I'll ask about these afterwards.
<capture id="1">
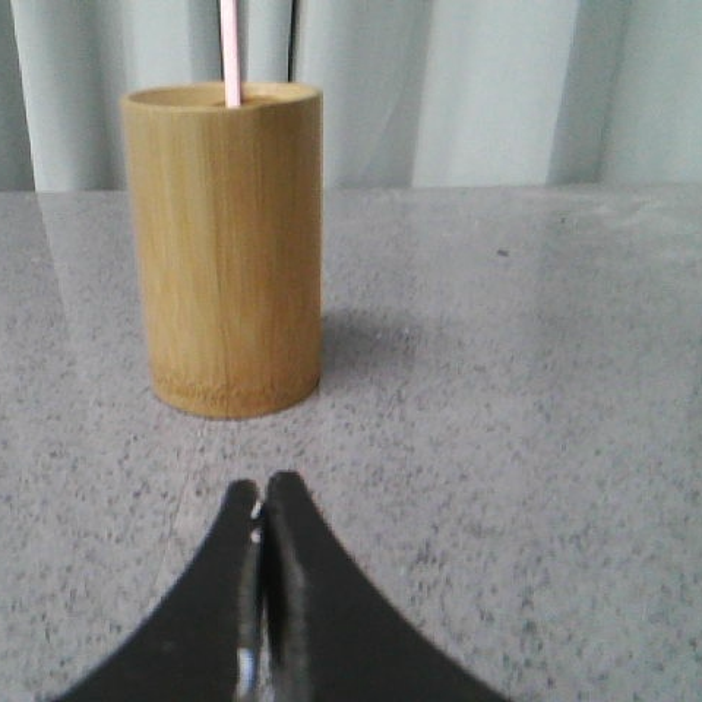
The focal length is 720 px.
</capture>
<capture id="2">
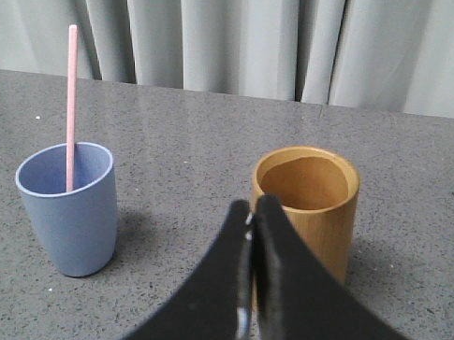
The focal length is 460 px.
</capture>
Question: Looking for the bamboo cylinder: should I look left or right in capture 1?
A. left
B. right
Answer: A. left

